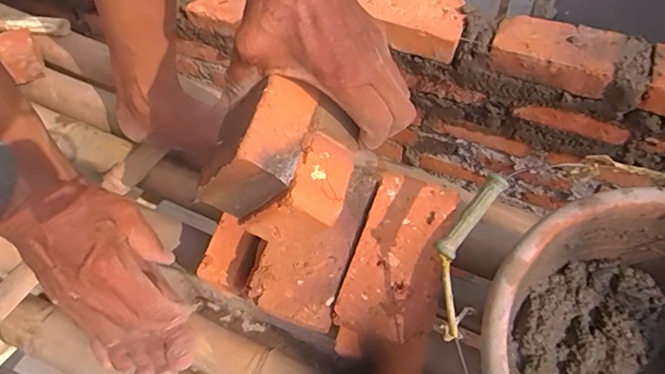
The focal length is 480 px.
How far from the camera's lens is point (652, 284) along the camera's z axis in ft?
1.352

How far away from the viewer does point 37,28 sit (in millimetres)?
744

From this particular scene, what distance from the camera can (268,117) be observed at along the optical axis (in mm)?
317

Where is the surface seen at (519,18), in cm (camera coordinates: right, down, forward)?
(24.6, -22.2, 62.8)

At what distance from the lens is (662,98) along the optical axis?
1.817ft

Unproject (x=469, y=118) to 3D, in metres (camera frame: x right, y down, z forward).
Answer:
(0.205, -0.101, 0.710)

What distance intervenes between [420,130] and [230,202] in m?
0.509

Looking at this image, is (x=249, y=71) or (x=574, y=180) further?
(x=574, y=180)

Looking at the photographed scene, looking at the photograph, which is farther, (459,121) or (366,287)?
(459,121)

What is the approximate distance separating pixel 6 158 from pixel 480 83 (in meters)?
0.543

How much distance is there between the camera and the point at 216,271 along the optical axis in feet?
1.615

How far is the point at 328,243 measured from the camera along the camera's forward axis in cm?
45.6

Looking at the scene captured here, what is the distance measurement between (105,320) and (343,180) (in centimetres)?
21.2

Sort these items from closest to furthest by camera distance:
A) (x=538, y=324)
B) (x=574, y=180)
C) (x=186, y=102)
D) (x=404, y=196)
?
(x=538, y=324), (x=404, y=196), (x=186, y=102), (x=574, y=180)

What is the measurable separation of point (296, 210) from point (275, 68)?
99 millimetres

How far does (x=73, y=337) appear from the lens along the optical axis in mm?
530

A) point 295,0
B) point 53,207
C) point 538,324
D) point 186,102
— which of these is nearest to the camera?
point 295,0

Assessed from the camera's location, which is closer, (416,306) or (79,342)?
(416,306)

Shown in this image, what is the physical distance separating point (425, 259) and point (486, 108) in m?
0.329

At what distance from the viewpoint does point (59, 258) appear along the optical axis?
13.62 inches

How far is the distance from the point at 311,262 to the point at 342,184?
0.430 feet

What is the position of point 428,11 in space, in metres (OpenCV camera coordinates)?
(0.130, -0.238, 0.648)

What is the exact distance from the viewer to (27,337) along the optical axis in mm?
524
